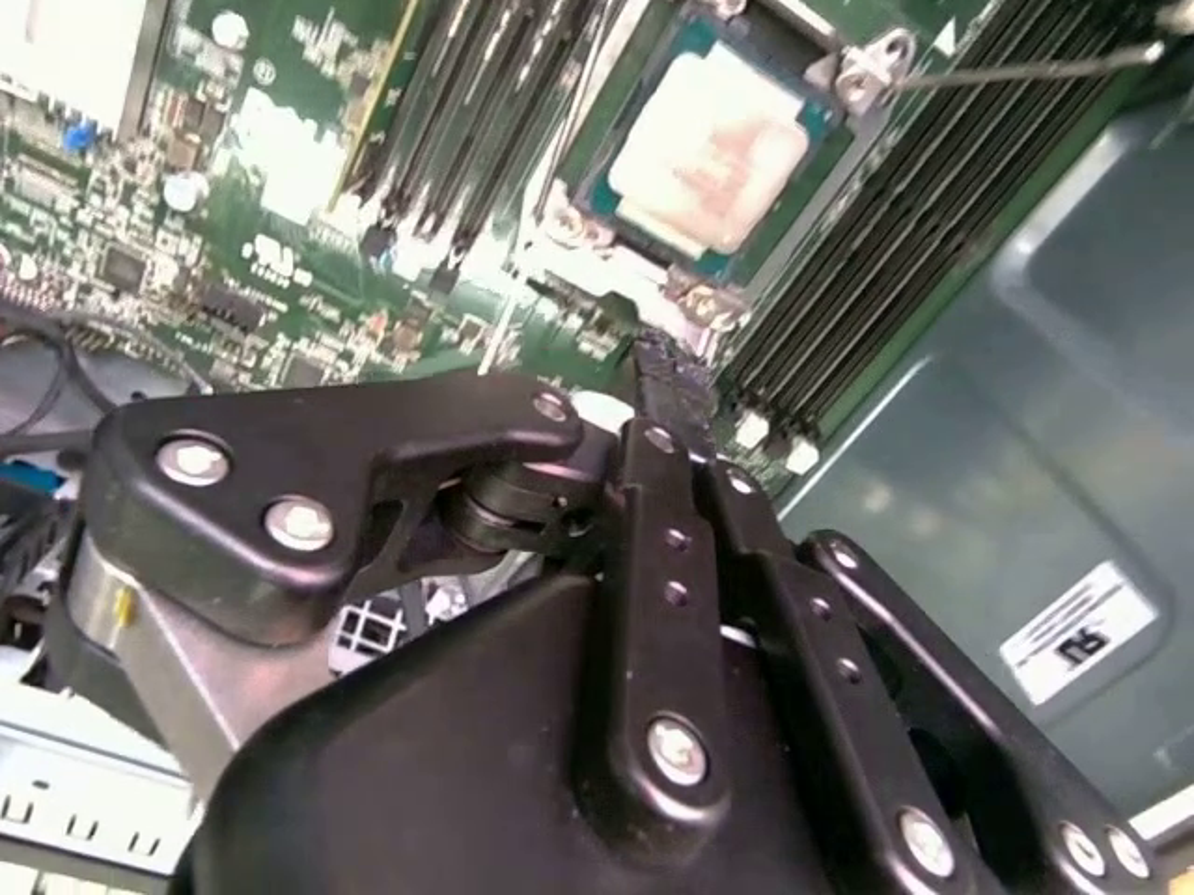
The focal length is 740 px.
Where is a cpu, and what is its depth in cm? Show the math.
Position in the image: (719, 157)
Opposite edges: (654, 238), (761, 74)
Size in the image = √((761 - 654)² + (238 - 74)²) = 196 px
Physical size ≈ 4.9 cm
Distance = focal length × physical size / size in the image = 740 × 4.9 / 196 = 18.5 cm
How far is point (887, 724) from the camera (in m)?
0.078
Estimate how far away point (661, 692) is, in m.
0.067
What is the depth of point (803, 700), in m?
0.080
